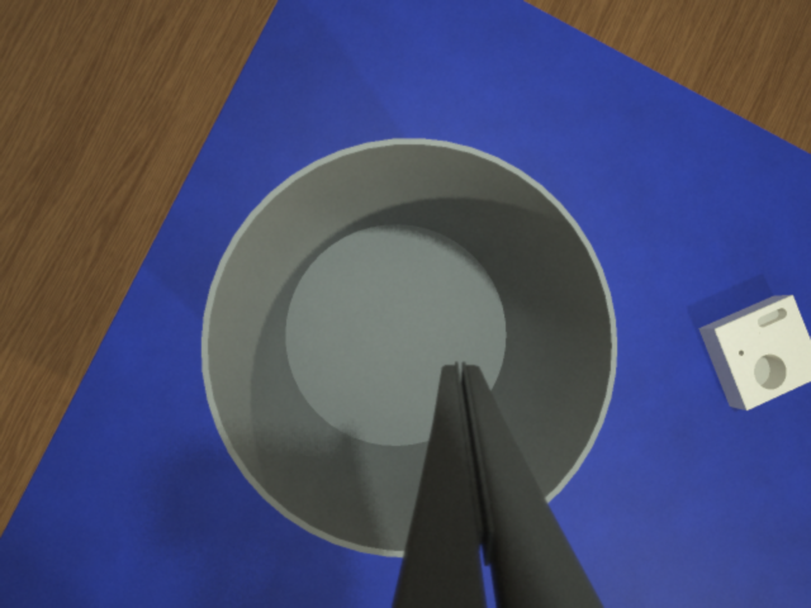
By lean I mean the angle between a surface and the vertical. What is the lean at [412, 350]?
90 deg
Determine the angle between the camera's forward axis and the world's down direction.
5 deg
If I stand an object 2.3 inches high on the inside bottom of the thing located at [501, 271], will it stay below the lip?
yes
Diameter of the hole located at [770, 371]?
1.1 inches
